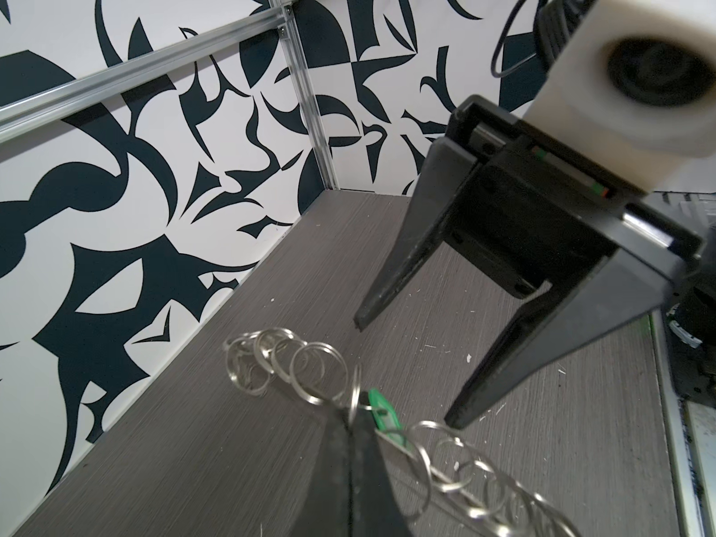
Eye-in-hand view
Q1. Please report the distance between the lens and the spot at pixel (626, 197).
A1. ~11.2 centimetres

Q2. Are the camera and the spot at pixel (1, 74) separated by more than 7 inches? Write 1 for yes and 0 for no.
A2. 1

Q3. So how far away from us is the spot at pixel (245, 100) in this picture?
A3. ~65.4 centimetres

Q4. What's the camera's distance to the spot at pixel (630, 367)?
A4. ~40.0 centimetres

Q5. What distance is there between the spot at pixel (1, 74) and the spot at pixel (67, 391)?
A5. ~42.6 centimetres

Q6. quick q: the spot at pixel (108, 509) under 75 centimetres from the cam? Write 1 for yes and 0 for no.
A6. 1

